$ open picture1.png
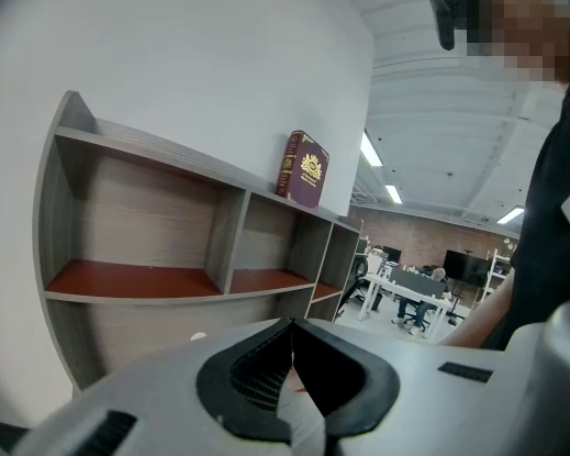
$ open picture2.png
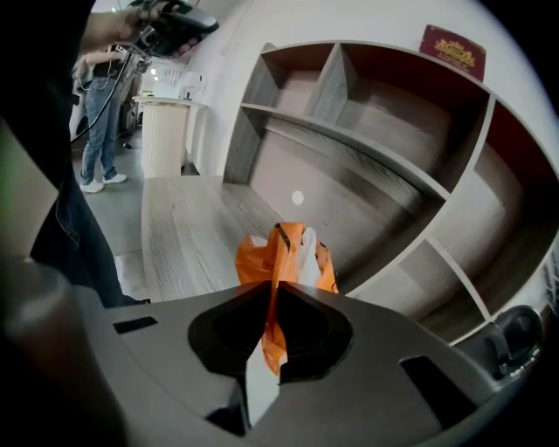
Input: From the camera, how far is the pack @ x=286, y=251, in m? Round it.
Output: 0.11 m
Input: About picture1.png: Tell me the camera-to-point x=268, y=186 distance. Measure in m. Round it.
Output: 0.47 m
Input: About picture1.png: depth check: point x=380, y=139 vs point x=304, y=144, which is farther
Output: point x=380, y=139
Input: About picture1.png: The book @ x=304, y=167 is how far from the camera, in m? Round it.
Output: 0.48 m
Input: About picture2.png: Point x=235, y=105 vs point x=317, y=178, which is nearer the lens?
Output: point x=317, y=178
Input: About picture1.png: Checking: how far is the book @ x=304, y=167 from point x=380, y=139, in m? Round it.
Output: 2.59 m
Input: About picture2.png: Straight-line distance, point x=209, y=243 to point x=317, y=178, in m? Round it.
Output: 0.36 m
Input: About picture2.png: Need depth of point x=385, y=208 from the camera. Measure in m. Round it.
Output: 0.27 m
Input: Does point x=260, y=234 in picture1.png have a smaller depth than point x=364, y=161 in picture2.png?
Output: no
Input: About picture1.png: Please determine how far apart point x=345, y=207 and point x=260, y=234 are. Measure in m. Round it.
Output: 0.51 m
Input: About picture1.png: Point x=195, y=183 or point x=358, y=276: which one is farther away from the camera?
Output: point x=358, y=276
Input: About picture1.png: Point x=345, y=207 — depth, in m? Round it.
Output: 0.81 m
